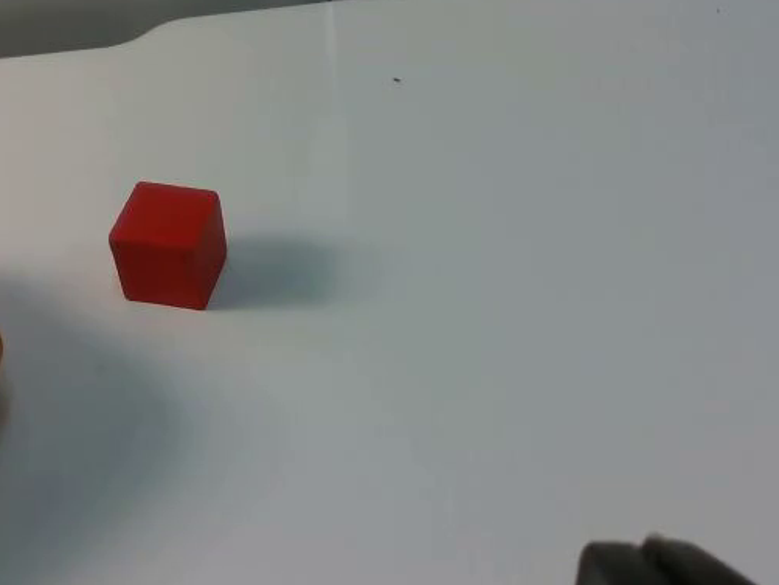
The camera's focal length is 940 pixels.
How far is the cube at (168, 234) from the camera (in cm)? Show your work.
Real size ≈ 6.7 cm
Edges: (159, 303), (176, 185)
Apparent size = √((176 − 159)² + (303 − 185)²) = 119 px
Distance = focal length × real size / apparent size = 940 × 6.7 / 119 = 52.9 cm
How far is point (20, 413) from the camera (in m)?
0.496
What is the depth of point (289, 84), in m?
0.676
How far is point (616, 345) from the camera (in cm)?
50.1
